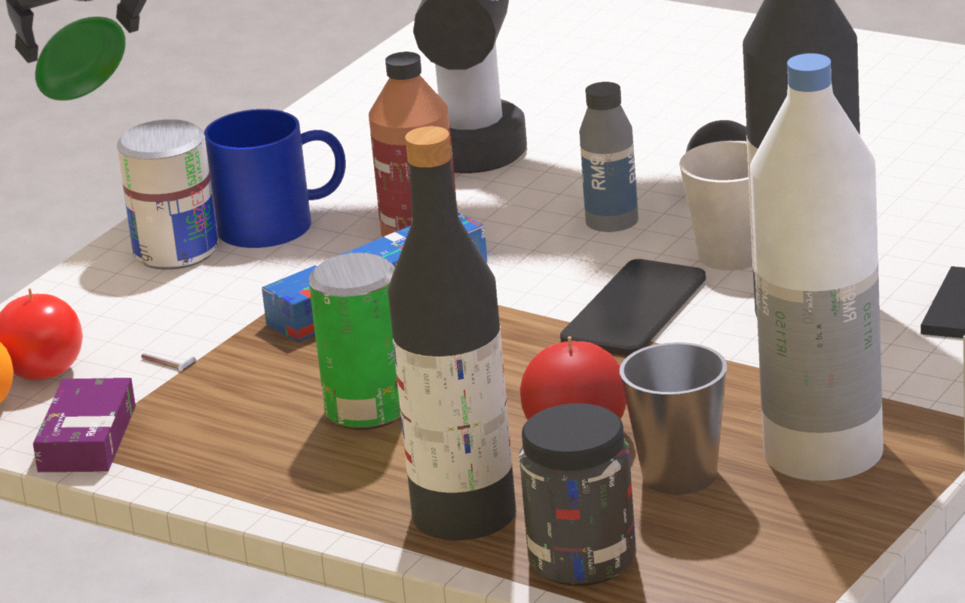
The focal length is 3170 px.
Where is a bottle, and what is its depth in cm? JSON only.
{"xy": [817, 284], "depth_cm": 222.6}
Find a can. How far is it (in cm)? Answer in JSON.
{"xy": [168, 194], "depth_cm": 265.6}
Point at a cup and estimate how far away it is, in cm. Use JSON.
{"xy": [675, 414], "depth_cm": 225.7}
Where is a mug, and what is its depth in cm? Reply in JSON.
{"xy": [264, 176], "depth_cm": 268.6}
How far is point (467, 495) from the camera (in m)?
2.250
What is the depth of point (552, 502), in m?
2.168
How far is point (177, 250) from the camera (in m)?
2.681
